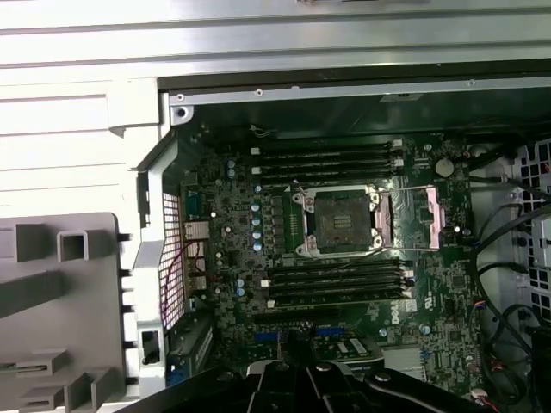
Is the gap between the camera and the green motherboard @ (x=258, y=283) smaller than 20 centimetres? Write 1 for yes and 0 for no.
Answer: 0
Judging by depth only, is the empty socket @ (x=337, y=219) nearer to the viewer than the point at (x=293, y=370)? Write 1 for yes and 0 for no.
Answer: 0
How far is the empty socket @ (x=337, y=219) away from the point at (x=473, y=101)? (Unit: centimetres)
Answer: around 16.5 centimetres
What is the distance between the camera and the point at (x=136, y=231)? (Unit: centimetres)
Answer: around 22.7 centimetres
